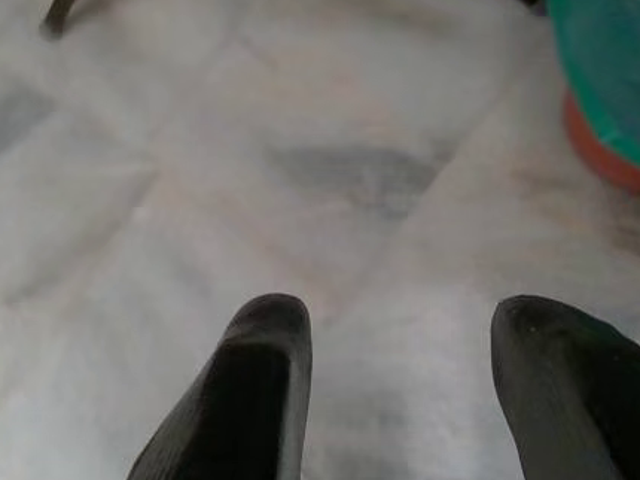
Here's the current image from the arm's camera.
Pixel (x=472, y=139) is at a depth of 0.710 m.
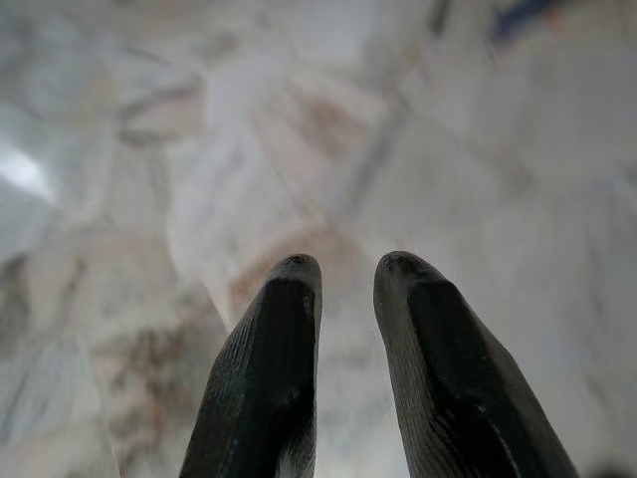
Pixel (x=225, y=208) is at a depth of 0.960 m.
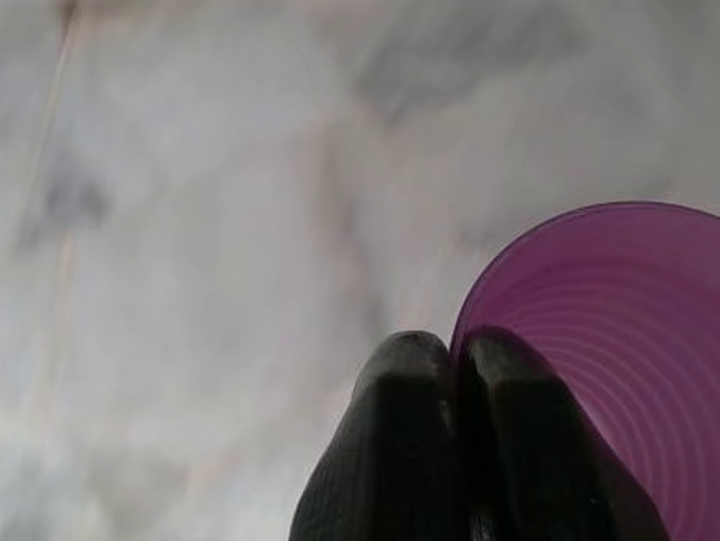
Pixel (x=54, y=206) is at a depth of 0.805 m.
